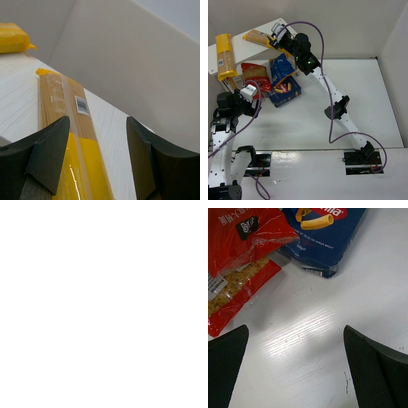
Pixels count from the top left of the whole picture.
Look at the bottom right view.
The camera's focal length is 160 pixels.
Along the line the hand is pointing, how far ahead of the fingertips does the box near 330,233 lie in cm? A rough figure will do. 21 centimeters
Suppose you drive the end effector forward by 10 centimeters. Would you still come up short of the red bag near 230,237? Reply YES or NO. YES
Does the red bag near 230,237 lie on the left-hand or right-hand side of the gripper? left
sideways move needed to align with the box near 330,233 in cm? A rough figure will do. right 6 centimeters
